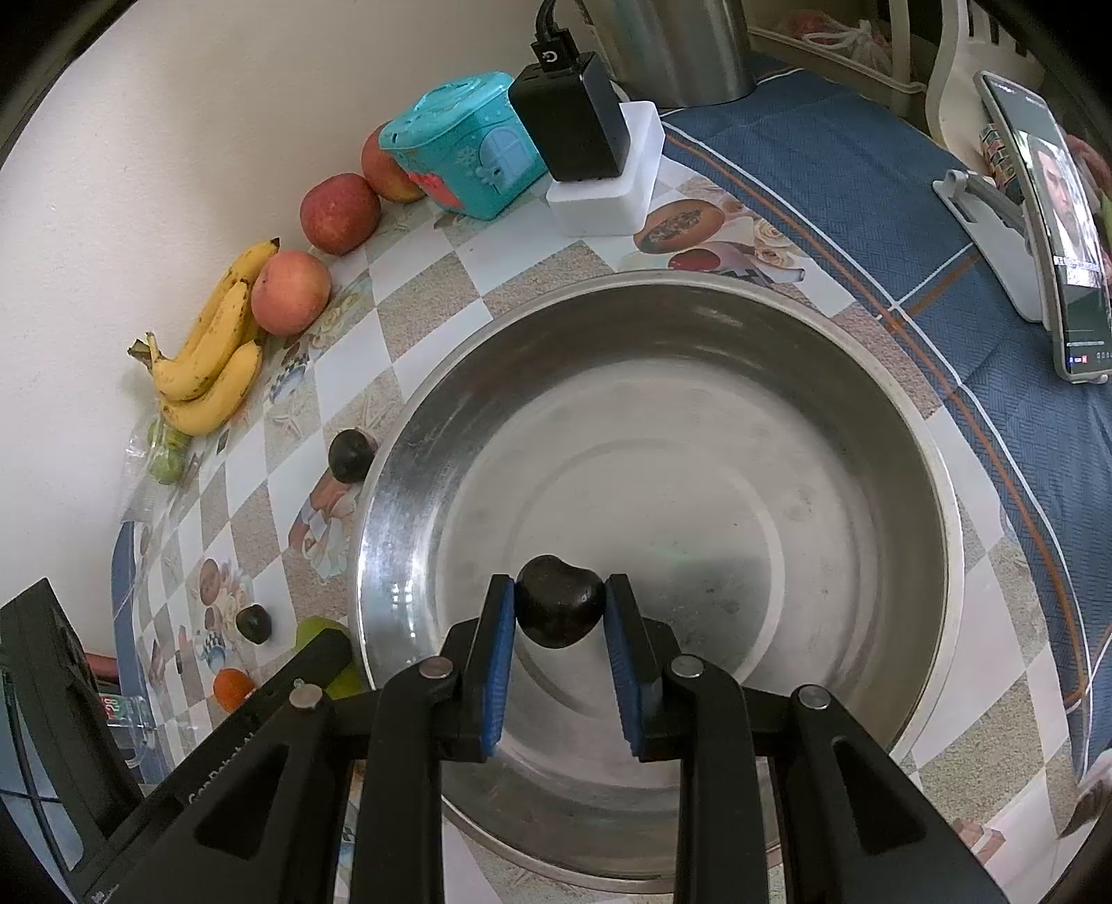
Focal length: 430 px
Jaw opening for the dark fruit at (x=561, y=601)?
0.025 metres.
What's farther from the viewpoint: the white block or the dark fruit at (x=561, y=601)?
The white block.
What is the Euclidean distance between the white block at (x=592, y=205) and the steel bowl at (x=693, y=434)?
0.132 metres.
